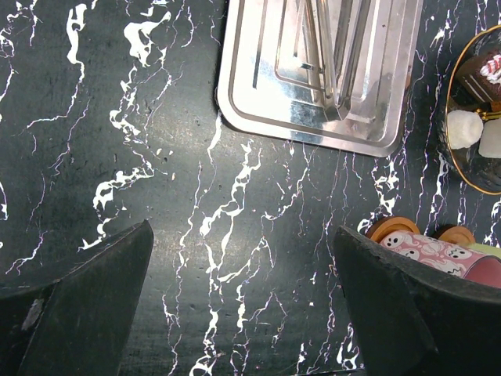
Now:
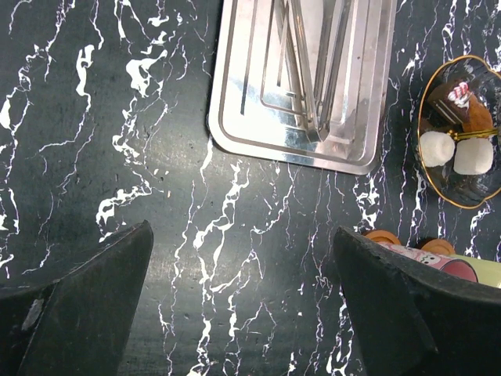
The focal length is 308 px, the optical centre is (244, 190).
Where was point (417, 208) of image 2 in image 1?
[438, 194]
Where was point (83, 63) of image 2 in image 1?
[74, 26]
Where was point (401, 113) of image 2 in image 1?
[427, 90]
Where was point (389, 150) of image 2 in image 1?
[411, 130]
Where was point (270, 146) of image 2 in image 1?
[284, 125]
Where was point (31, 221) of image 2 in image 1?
[21, 205]
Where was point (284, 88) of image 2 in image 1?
[301, 59]
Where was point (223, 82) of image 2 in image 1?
[234, 52]
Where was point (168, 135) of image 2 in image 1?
[172, 110]
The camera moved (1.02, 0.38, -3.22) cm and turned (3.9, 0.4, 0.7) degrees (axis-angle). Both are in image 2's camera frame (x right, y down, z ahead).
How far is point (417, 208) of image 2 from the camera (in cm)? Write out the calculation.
In image 1: (438, 194)
Lens distortion: small
Without the rotation = (438, 194) rotated by (-3.9, -0.4, -0.7) degrees = (436, 213)
Disparity in x = 436 - 417 = 19 px
Pixels from centre = 436 - 244 = 192 px
Depth = (focal length * move right - pixels from centre * move ahead) / disparity = (308 * 1.02 - 192 * (-3.22)) / 19 = (314.16 - (-618.24)) / 19 = 932.4 / 19 = 49.1 cm
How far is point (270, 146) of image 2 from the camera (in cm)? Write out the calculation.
In image 1: (284, 125)
Lens distortion: small
Without the rotation = (284, 125) rotated by (-3.9, -0.4, -0.7) degrees = (281, 146)
Disparity in x = 281 - 270 = 11 px
Pixels from centre = 281 - 244 = 37 px
Depth = (focal length * move right - pixels from centre * move ahead) / disparity = (308 * 1.02 - 37 * (-3.22)) / 11 = (314.16 - (-119.14)) / 11 = 433.3 / 11 = 39.4 cm
